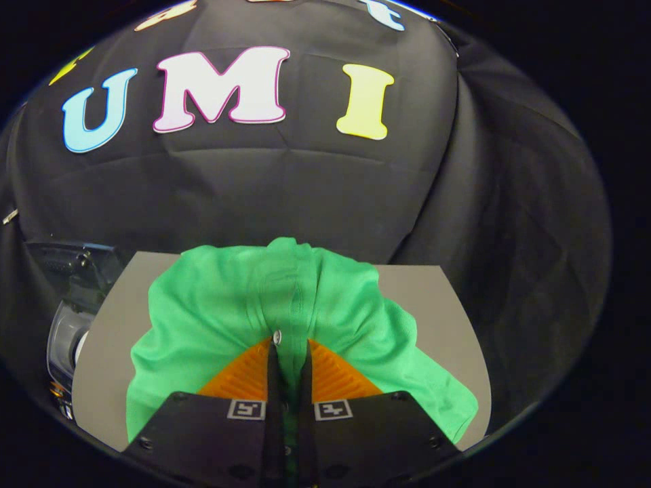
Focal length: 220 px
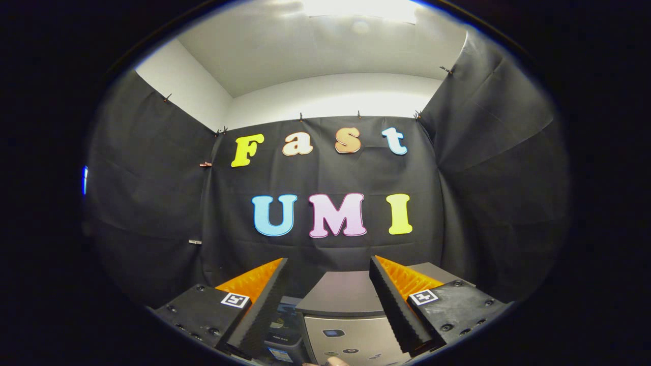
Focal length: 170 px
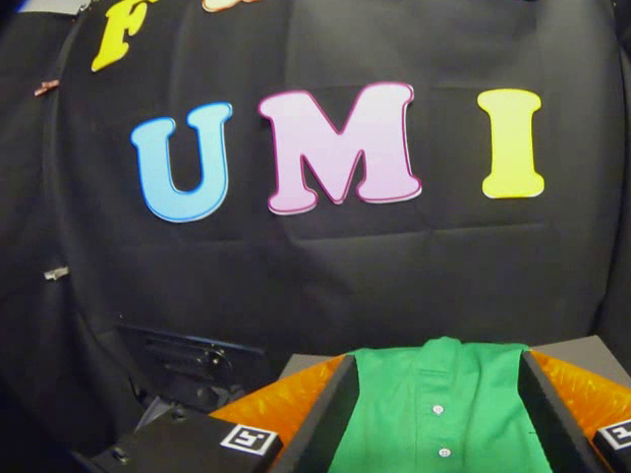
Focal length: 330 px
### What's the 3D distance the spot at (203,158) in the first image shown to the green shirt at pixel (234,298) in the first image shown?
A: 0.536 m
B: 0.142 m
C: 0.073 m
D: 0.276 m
A

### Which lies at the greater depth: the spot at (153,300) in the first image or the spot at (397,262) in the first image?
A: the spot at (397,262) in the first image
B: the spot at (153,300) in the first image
A

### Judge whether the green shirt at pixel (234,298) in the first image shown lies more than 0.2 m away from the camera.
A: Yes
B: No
B

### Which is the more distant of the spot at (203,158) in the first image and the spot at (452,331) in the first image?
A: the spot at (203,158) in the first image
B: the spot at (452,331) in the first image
A

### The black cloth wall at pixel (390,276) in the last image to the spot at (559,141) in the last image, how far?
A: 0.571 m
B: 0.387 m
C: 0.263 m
A

